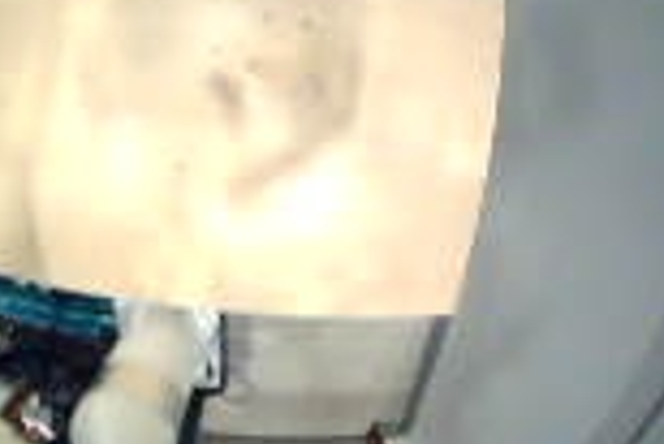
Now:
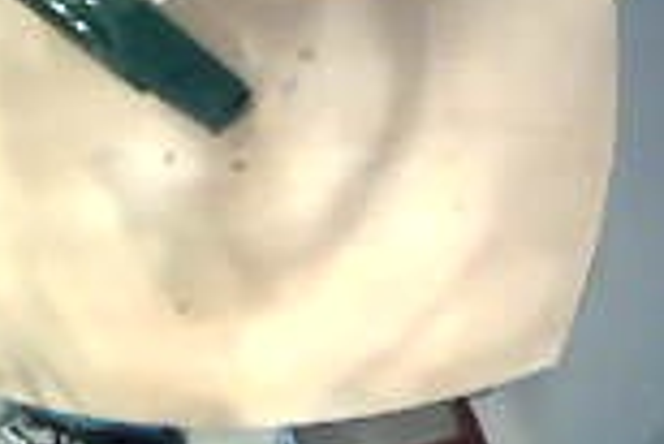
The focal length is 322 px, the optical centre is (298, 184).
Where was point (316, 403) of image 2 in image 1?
[252, 284]
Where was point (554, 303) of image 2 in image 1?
[442, 244]
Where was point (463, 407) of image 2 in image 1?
[377, 442]
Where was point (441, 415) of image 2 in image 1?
out of view
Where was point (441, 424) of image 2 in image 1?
out of view
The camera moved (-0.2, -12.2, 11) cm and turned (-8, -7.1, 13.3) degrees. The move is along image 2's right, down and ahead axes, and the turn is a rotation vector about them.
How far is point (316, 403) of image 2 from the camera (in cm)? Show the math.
Same point in image 1: (252, 284)
Lens distortion: too large to triangulate
Estimated depth ≈ 24.1 cm
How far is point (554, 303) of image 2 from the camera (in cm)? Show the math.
Same point in image 1: (442, 244)
Lens distortion: too large to triangulate
Estimated depth ≈ 21.4 cm
